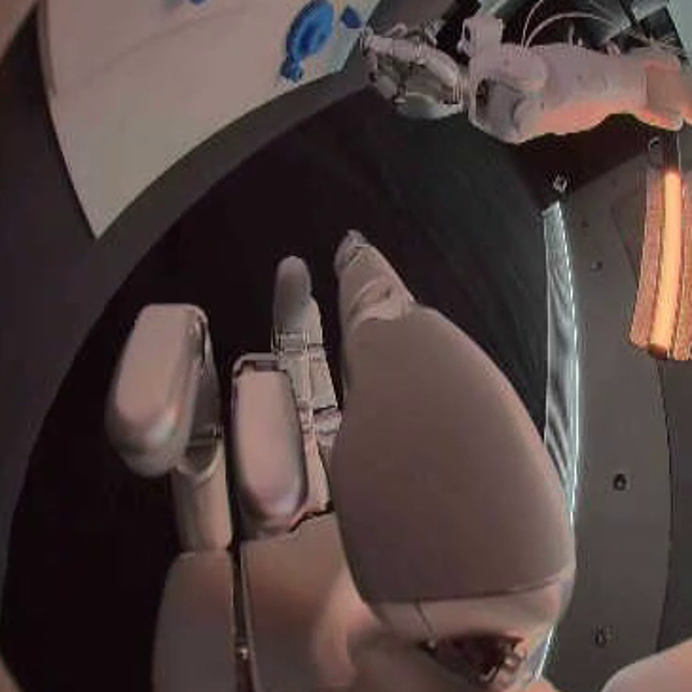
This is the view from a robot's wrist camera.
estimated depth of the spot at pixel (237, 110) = 21.1 centimetres
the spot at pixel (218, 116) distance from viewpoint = 19.3 centimetres
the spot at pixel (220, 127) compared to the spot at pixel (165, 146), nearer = the spot at pixel (165, 146)
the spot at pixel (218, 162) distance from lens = 25.6 centimetres
